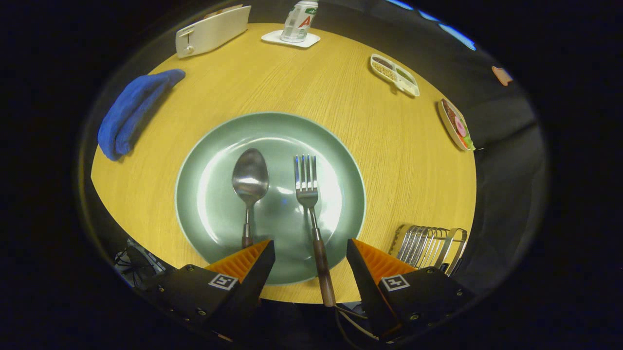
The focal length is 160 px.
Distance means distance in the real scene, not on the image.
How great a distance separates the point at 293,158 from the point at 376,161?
0.122 m

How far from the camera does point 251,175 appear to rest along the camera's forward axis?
5.90 inches

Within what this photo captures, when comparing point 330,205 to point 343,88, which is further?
point 343,88

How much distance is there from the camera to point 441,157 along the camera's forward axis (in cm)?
28.9

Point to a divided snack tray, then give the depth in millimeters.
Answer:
[395,74], 281 millimeters

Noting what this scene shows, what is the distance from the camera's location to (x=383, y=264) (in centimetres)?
9.2

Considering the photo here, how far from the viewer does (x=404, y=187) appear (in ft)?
0.743

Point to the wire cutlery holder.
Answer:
(430, 245)

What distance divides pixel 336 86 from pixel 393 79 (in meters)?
0.181

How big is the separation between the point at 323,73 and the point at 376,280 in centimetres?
32.5

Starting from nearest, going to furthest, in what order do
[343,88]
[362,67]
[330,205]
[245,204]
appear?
[245,204], [330,205], [343,88], [362,67]

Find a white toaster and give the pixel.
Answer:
[211,29]

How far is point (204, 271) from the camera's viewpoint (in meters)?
0.063

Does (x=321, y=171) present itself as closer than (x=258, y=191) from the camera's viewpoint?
No

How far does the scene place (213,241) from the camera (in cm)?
13.2

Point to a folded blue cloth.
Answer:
(132, 111)

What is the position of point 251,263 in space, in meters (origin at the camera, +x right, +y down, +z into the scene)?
(-0.046, 0.068, 0.094)

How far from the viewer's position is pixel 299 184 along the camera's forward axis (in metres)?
0.167

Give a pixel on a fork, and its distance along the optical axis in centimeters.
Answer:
[306,184], 16.8 centimeters

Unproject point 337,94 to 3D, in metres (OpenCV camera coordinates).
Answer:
(0.036, -0.160, 0.219)

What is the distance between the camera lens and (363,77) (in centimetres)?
24.9

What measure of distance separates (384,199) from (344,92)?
0.206 metres

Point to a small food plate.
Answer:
[456,126]
